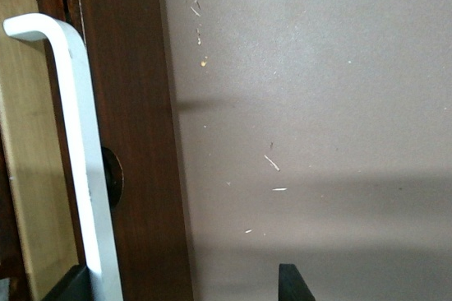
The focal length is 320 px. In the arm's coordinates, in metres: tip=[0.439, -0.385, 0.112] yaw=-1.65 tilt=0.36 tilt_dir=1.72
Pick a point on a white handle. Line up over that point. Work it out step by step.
White handle: pixel (30, 26)
Spot straight below the gripper: (242, 200)
Error right in the picture ~ -0.056 m
Error up in the picture ~ 0.120 m
Picture right, in the arm's axes = (cos(yaw), sin(yaw)) = (cos(-1.65), sin(-1.65)) = (-0.079, -0.997)
Picture up, in the arm's axes = (-sin(yaw), cos(yaw)) = (0.997, -0.079)
Move = error right * picture right + error up * picture up = -0.056 * (-0.079, -0.997) + 0.120 * (0.997, -0.079) = (0.124, 0.046) m
New position = tip + move = (0.439, -0.385) + (0.124, 0.046) = (0.563, -0.339) m
Distance to move = sqrt(0.124**2 + 0.046**2) = 0.132 m
Lined up before the move (within 0.02 m)? 0.132 >= 0.02, so no
